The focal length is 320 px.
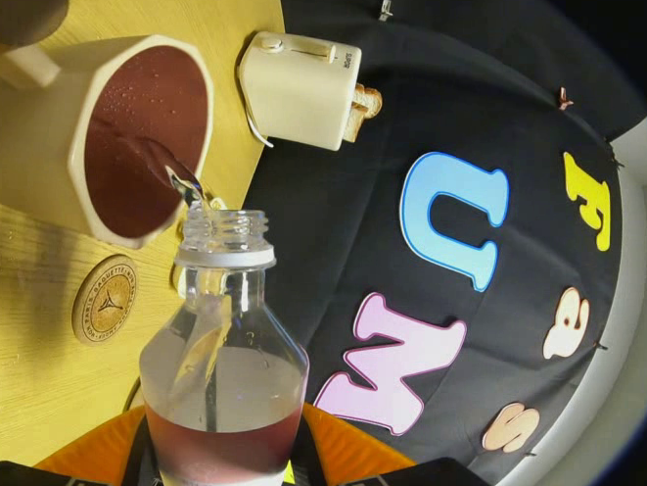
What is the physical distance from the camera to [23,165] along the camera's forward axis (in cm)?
5.2

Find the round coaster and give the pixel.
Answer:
[105, 300]

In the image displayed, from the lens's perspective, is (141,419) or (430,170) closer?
(141,419)

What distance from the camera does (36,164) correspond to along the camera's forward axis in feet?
0.167

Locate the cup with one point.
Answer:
(84, 137)

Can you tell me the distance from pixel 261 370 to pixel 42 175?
87 mm

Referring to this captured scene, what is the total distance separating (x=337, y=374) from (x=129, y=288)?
1.754ft

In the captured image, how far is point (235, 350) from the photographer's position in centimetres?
8.8

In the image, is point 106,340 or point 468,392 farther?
point 468,392

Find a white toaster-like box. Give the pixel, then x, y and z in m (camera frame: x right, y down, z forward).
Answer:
(301, 90), at (-0.013, -0.225, 0.373)

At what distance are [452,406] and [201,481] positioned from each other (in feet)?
2.677

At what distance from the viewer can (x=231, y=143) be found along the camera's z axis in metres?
0.465

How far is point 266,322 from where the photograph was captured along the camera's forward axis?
0.099 m

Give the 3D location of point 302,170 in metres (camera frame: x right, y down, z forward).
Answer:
(-0.039, -0.180, 0.690)

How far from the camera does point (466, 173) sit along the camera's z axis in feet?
2.452

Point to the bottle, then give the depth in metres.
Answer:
(223, 377), 0.082 metres

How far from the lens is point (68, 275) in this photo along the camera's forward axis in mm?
164

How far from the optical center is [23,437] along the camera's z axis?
0.367 ft

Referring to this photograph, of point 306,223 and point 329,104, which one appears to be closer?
point 329,104

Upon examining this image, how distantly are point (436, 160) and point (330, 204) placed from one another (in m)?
0.309

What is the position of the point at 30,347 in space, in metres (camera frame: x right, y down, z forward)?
(-0.182, 0.075, 0.130)
